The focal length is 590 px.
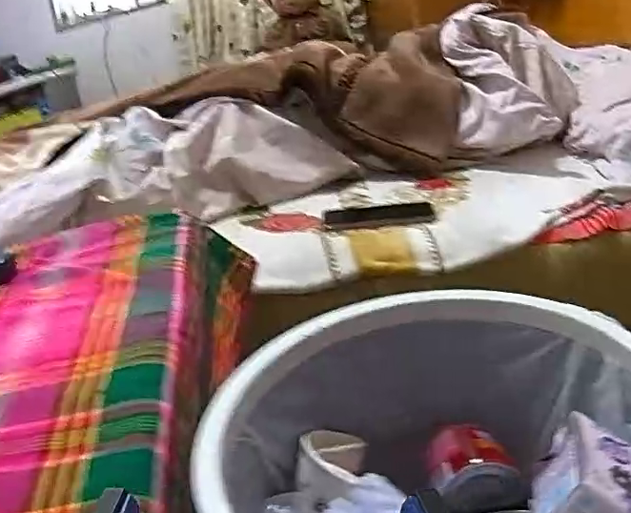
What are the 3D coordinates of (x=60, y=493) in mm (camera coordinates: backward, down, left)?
(-241, 108, 119)

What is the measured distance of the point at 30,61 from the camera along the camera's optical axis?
8.351 ft

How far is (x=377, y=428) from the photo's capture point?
348 mm

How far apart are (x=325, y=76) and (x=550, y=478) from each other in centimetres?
83.9

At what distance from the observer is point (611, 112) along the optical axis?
949mm

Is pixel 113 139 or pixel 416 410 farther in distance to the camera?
pixel 113 139

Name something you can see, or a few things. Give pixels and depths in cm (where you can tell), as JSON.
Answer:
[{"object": "paper cup", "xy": [331, 461]}, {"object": "purple carton", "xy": [602, 508], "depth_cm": 19.8}, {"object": "red can", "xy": [469, 456], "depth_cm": 28.2}, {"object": "white trash bin", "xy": [216, 432], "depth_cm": 26.2}]

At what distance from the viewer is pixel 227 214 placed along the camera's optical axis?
0.91 metres

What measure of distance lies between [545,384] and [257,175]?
2.207 feet

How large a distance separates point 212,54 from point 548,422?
259.1 centimetres

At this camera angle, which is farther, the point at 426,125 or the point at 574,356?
the point at 426,125

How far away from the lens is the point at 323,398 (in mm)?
335

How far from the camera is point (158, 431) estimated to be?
28.3 centimetres

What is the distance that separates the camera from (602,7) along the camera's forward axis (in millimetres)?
1441

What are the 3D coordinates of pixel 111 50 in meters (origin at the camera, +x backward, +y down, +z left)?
(-2.614, -1.030, 0.950)

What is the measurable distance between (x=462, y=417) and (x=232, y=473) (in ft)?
0.52

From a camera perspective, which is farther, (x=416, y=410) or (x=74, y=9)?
(x=74, y=9)

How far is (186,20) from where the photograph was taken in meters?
2.53
